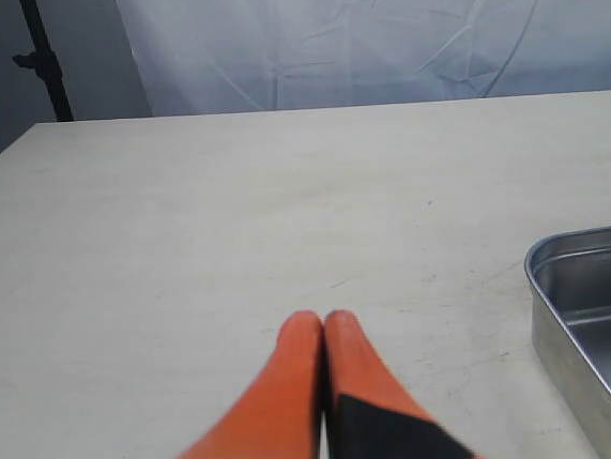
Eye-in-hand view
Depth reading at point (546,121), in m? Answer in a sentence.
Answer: From the lens, point (546,121) is about 0.576 metres away.
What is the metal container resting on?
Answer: The metal container is resting on the pale table.
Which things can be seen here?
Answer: A pale table, orange gripper fingers, part of a metal container, a dark pole and a bluish-grey sheet are in view.
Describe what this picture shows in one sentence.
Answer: A gripper with orange fingers points out over a mostly bare, pale tabletop, with part of a metal container at the right and a bluish-grey sheet behind the table.
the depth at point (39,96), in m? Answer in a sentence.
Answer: The distance from the camera to point (39,96) is 0.830 metres.
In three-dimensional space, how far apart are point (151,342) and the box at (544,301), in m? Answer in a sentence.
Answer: The box at (544,301) lies at a distance from point (151,342) of about 0.249 metres.
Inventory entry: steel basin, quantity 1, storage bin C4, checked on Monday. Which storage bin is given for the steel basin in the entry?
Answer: Bin C4
